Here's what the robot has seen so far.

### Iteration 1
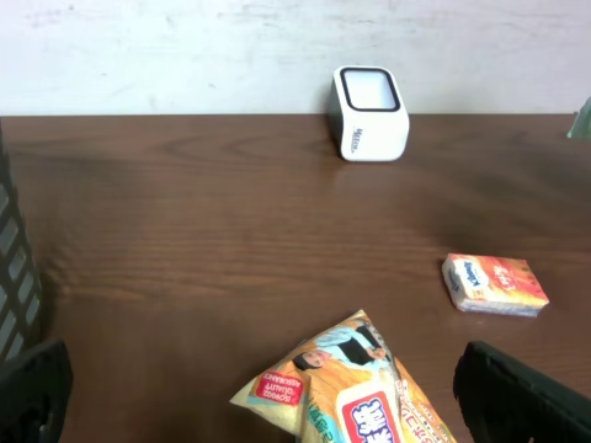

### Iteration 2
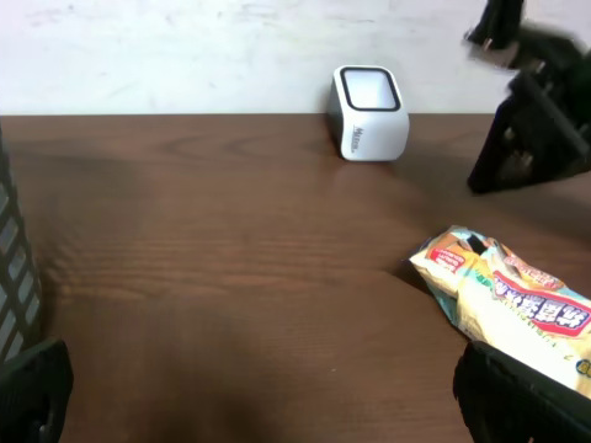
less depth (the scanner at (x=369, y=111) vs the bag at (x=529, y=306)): the bag

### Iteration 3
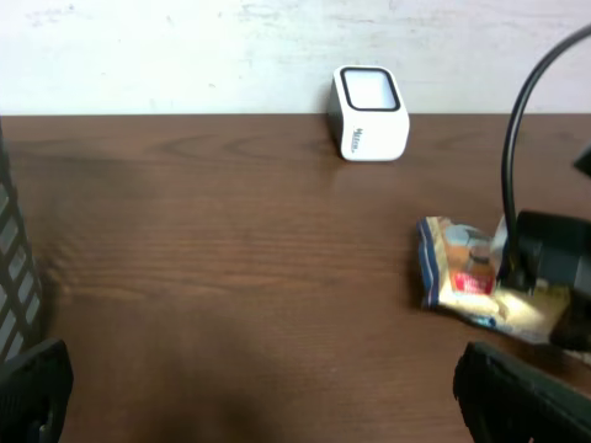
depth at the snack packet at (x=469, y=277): 0.319 m
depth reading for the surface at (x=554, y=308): 0.303 m
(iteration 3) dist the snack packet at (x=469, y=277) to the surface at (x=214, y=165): 0.310 m

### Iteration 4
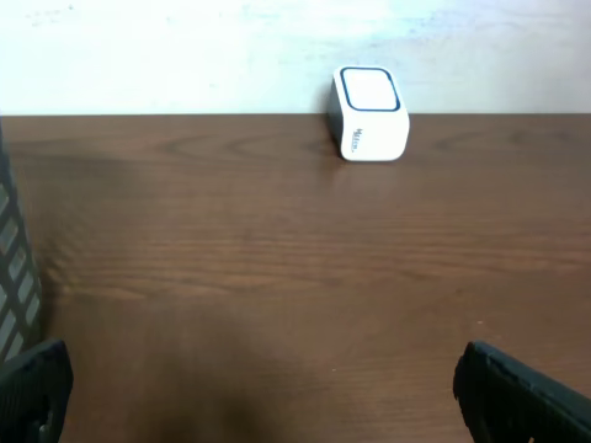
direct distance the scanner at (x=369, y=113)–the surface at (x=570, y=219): 0.269 m
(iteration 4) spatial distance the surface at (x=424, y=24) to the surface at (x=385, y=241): 0.335 m

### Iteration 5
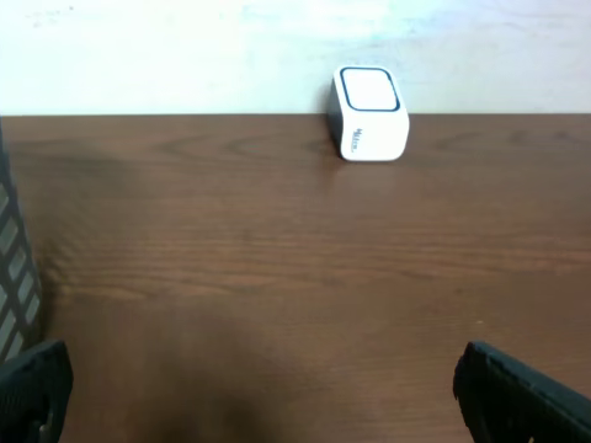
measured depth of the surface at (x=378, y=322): 0.349 m
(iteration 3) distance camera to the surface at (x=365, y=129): 0.499 m
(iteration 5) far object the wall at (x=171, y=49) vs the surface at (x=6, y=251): the wall at (x=171, y=49)
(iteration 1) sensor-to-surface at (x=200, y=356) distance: 0.301 m
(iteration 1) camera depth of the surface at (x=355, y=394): 0.243 m
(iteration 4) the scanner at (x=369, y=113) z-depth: 0.498 m
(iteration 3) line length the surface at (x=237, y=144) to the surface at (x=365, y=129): 0.165 m
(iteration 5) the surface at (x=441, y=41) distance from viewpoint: 0.585 m
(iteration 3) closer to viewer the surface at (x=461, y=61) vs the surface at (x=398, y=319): the surface at (x=398, y=319)
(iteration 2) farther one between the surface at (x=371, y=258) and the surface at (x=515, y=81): the surface at (x=371, y=258)
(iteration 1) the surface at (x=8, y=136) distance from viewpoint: 0.484 m
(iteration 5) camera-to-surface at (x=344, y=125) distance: 0.500 m
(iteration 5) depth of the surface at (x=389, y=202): 0.480 m
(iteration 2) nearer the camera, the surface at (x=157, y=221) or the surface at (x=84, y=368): the surface at (x=84, y=368)
